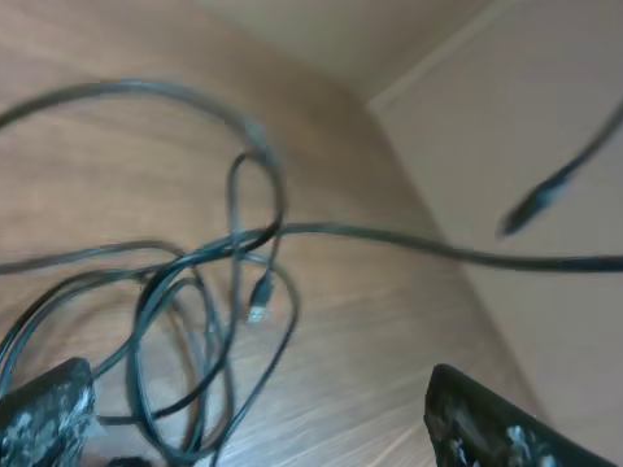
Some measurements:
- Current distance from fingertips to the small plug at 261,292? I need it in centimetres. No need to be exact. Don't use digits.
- Twenty-two centimetres.
